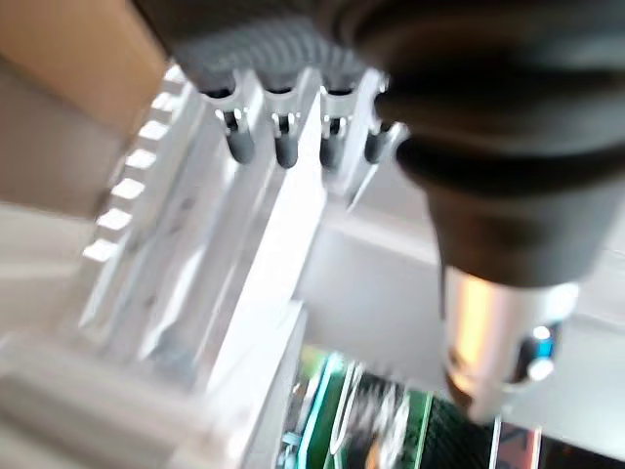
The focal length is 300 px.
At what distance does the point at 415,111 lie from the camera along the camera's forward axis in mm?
64

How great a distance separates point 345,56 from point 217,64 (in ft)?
0.130

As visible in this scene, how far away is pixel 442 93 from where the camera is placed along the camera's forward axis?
5.9cm

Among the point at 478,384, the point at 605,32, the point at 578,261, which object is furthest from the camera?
the point at 478,384

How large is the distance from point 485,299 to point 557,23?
0.068 m

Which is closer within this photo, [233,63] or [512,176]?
[512,176]

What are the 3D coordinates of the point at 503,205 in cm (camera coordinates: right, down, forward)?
(3.9, -1.0, 6.5)

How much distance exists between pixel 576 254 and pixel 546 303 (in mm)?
18

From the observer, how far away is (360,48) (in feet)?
0.217

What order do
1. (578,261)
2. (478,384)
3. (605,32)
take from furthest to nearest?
(478,384) → (578,261) → (605,32)

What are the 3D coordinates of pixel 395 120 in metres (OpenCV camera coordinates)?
(0.018, -0.031, 0.072)

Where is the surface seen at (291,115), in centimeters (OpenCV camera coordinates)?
(-1.5, -7.1, 15.9)

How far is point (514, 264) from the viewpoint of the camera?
0.077 m

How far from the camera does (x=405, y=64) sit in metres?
0.062

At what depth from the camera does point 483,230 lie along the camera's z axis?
0.074 m

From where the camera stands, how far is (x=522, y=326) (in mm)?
92

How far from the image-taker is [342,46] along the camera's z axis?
0.236 ft

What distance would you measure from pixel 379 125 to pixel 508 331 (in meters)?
0.112

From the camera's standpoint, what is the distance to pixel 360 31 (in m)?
0.063

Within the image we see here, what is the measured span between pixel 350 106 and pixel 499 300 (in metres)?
0.112

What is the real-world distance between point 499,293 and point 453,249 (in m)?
0.018

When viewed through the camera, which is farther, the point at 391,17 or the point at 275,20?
the point at 275,20

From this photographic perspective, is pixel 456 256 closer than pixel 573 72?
No
